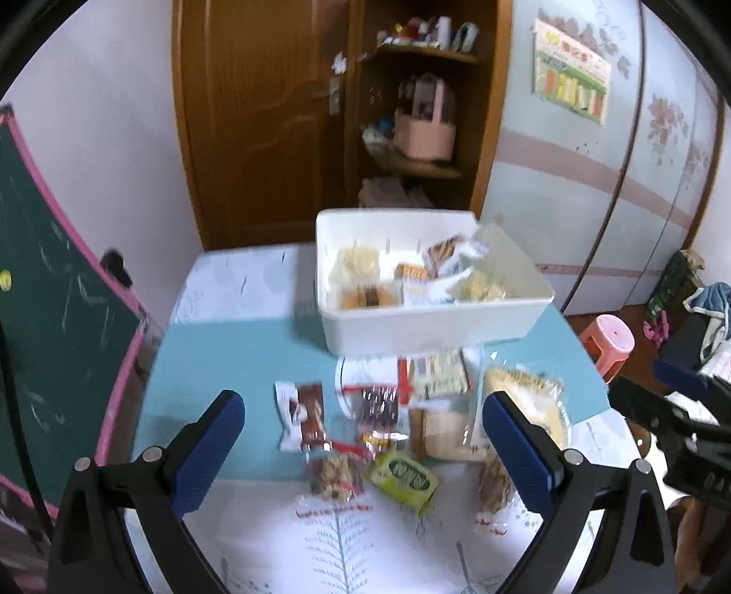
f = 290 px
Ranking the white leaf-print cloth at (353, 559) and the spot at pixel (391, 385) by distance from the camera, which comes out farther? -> the spot at pixel (391, 385)
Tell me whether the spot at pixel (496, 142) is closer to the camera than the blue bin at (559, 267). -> This image doesn't seem to have a blue bin in it.
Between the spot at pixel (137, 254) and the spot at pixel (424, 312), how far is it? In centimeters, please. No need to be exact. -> around 113 cm
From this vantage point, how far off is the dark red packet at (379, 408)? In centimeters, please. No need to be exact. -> around 29 cm
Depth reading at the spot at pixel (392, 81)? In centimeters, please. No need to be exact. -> around 108 cm
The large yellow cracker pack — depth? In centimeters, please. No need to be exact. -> around 28 cm
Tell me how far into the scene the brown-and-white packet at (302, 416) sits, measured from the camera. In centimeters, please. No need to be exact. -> around 28 cm
